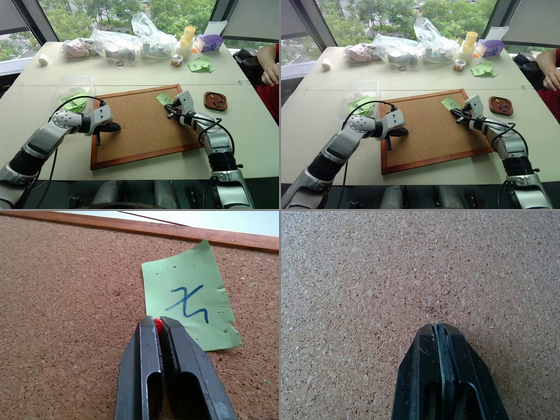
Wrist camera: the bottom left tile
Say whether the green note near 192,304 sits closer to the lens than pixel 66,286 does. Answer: Yep.
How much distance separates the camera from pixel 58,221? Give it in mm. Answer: That's 197 millimeters.
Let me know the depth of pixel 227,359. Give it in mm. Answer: That's 91 millimeters.
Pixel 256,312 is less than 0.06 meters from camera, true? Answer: Nope.
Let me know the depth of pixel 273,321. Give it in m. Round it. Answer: Its depth is about 0.10 meters.
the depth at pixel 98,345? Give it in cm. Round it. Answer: Estimated at 10 centimeters.
